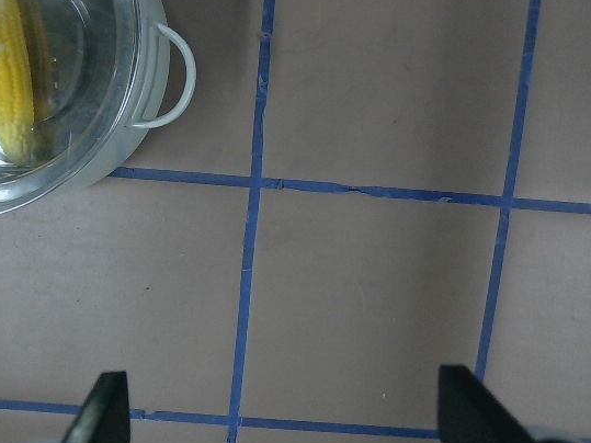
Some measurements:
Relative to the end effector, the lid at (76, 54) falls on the left.
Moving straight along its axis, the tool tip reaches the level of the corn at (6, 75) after 222 mm.
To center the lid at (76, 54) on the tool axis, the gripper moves 145 mm left and 142 mm up.
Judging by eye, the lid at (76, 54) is 407 mm from the camera.
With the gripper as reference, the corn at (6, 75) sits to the left.
